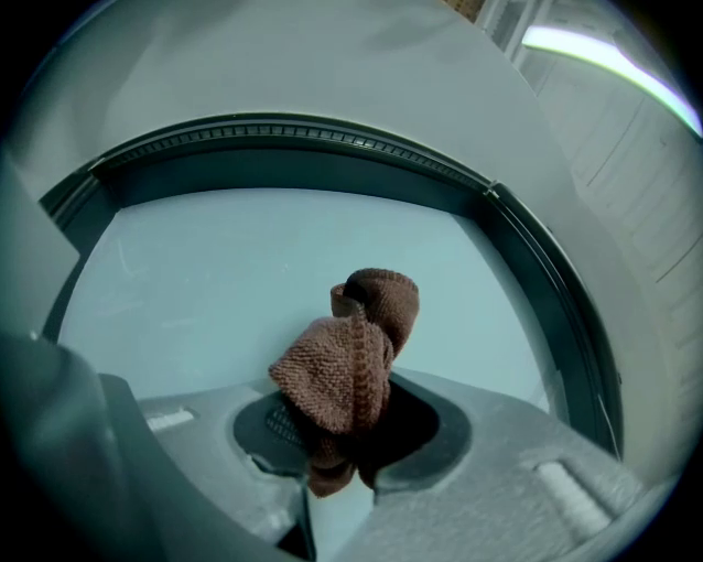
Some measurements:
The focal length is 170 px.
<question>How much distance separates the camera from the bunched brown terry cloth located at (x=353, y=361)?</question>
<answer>Close to 6 cm.</answer>
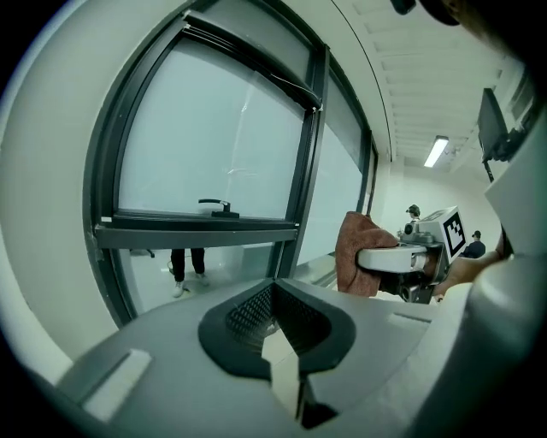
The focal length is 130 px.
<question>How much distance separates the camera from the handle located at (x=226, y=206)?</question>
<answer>Close to 50 cm.</answer>
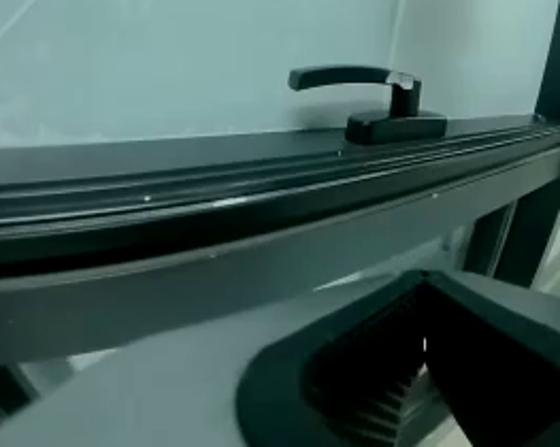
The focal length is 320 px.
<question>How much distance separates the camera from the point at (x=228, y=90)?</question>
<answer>Close to 25 cm.</answer>
